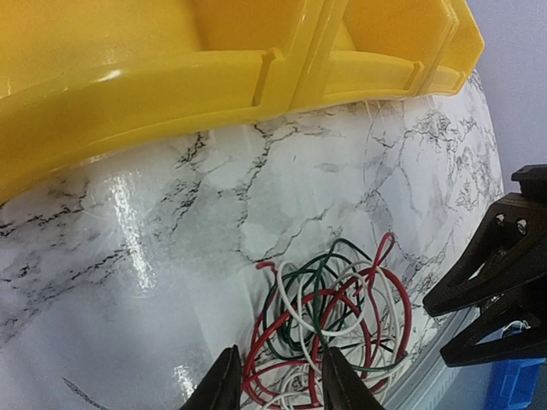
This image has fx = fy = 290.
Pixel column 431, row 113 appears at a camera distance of 10.3 in.
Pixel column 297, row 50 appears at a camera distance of 3.4 in.
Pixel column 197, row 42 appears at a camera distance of 4.6 in.
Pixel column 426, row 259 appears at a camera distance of 9.1 in.
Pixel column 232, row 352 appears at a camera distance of 3.4 in.
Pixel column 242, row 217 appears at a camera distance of 5.2 in.
